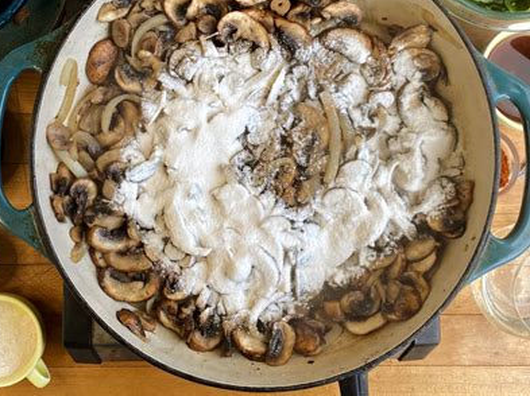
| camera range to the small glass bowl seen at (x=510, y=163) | 82.3cm |
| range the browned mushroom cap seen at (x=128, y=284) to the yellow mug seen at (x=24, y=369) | 10.9cm |
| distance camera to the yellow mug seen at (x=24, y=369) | 79.7cm |
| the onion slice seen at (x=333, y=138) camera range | 74.8cm |
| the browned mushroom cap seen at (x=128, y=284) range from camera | 75.7cm |
